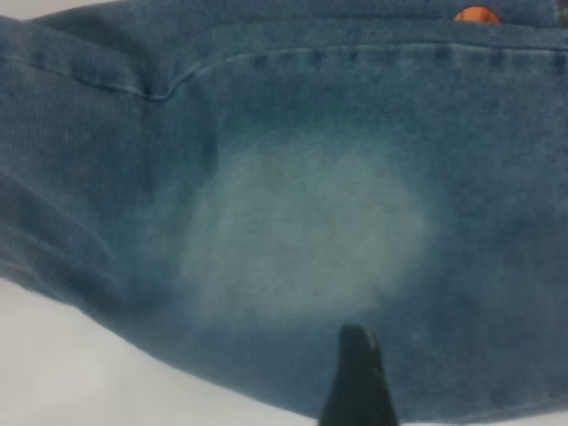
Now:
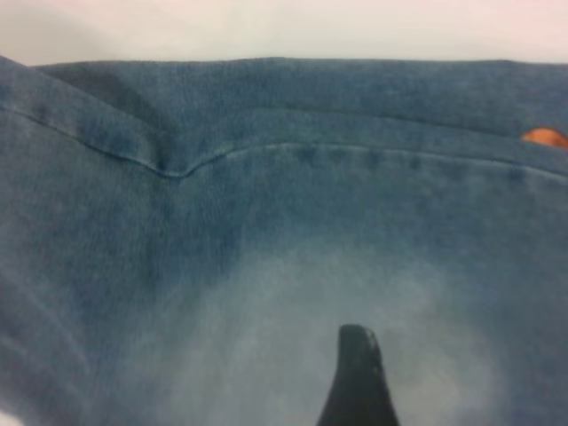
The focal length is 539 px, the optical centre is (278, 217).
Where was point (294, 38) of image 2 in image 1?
out of view
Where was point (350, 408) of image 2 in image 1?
on the gripper
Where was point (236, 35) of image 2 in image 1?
out of view
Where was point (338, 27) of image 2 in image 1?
out of view
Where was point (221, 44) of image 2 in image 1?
out of view
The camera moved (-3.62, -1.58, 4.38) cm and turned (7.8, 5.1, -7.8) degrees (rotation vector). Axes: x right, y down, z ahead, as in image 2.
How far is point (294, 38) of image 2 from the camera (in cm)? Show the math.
Match in image 1: out of view, so can't triangulate
Depth ≈ 33.2 cm
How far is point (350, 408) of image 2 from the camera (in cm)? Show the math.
Match in image 1: it moves with the camera, so can't triangulate
Depth ≈ 9.0 cm
